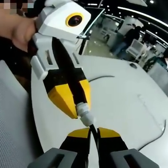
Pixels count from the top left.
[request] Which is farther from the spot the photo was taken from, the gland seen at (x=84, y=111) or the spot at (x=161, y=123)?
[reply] Ranking the gland seen at (x=84, y=111) and the spot at (x=161, y=123) by depth, the farther comes out as the spot at (x=161, y=123).
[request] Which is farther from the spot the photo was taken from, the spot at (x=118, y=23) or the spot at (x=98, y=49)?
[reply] Ranking the spot at (x=118, y=23) and the spot at (x=98, y=49) by depth, the farther comes out as the spot at (x=118, y=23).
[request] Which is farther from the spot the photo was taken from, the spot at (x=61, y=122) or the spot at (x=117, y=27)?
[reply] Ranking the spot at (x=61, y=122) and the spot at (x=117, y=27) by depth, the farther comes out as the spot at (x=117, y=27).
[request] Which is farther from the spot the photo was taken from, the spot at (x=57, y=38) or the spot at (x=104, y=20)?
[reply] Ranking the spot at (x=57, y=38) and the spot at (x=104, y=20) by depth, the farther comes out as the spot at (x=104, y=20).
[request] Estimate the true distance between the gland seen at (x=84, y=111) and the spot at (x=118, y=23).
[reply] A string stretched from the gland seen at (x=84, y=111) to the spot at (x=118, y=23) would measure 5.13 m.
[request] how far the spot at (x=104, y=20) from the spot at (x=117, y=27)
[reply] The direct distance between the spot at (x=104, y=20) and the spot at (x=117, y=27) works out to 0.93 m.
